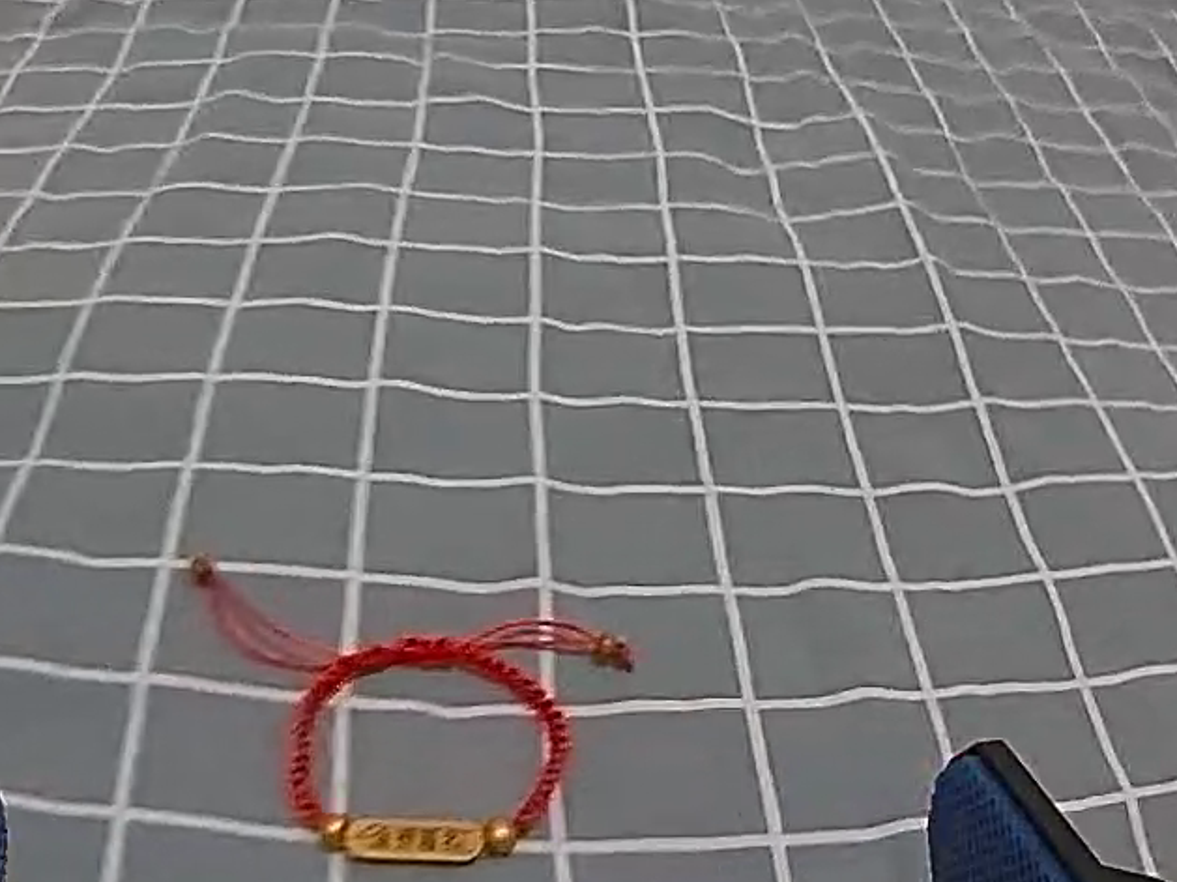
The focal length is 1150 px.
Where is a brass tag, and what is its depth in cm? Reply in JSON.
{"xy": [382, 843], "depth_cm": 24.2}
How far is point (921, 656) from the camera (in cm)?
28.4
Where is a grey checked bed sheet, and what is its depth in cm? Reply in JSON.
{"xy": [799, 201], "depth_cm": 44.1}
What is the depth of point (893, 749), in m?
0.263
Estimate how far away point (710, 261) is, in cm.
40.9
